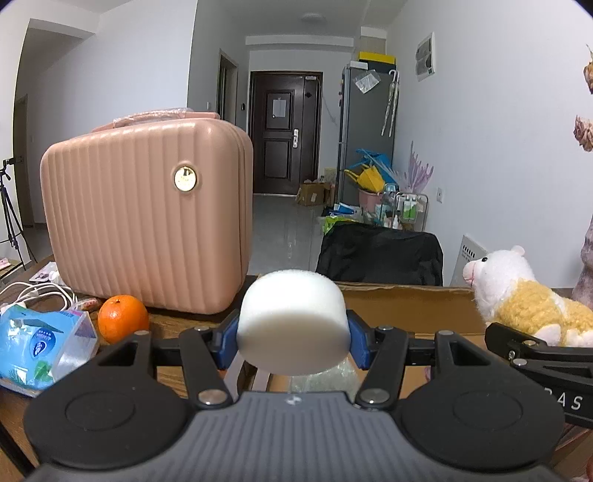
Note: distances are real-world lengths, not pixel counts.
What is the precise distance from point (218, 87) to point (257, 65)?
1.34m

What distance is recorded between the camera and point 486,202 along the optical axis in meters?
1.06

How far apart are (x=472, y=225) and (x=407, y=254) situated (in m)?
0.49

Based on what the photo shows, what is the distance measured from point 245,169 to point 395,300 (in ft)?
0.79

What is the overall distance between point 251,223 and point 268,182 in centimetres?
435.0

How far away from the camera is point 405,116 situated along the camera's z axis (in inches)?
87.82

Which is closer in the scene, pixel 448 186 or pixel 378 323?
pixel 378 323

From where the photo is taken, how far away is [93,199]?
0.27 metres

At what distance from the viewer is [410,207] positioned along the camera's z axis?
167.7 cm

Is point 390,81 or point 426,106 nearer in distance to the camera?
point 426,106

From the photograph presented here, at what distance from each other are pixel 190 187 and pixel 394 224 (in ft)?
5.76

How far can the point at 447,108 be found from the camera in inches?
54.82

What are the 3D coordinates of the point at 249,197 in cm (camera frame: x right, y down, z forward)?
(-6.3, -7.1, 37.9)

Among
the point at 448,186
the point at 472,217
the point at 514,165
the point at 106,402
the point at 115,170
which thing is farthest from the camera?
the point at 448,186

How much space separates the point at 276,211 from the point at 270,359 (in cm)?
368.9

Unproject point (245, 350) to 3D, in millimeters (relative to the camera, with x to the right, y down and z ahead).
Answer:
(-24, 49, 127)

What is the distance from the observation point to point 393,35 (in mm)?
2296

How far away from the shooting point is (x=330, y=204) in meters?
4.02

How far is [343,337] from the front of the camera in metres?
0.12

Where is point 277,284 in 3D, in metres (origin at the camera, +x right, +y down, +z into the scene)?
(-0.008, 0.017, 0.130)

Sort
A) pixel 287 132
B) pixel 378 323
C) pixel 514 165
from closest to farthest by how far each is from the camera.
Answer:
pixel 378 323 < pixel 514 165 < pixel 287 132

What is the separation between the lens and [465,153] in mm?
1239

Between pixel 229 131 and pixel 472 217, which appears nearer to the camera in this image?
pixel 229 131
